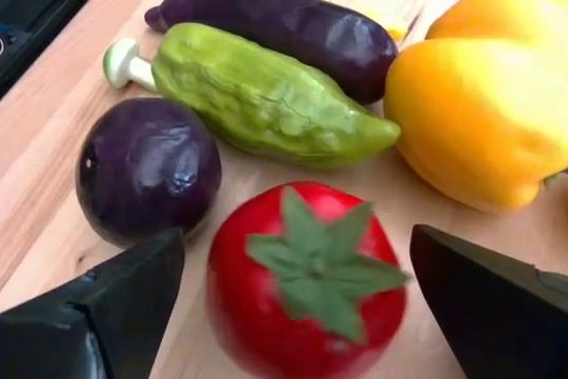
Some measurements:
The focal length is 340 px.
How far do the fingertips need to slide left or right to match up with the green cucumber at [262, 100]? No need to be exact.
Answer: 1 cm left, more or less.
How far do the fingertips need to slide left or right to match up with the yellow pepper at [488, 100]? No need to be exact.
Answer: 7 cm right, more or less.
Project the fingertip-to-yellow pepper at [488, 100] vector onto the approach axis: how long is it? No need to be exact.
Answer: Something like 2 cm.
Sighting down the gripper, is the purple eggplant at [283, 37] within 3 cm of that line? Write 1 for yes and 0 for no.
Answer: 0
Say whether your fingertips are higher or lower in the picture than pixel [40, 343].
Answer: The fingertips are higher in the picture.
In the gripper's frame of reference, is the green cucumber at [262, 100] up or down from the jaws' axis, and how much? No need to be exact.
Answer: You'd move 4 cm up.
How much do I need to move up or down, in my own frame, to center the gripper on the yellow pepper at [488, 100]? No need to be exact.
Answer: 4 cm up.
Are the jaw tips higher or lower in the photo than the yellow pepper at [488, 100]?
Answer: The jaw tips are lower in the photo.
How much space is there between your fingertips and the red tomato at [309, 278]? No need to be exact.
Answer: About 2 cm.
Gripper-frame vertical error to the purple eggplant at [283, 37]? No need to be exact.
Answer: Move 7 cm up.
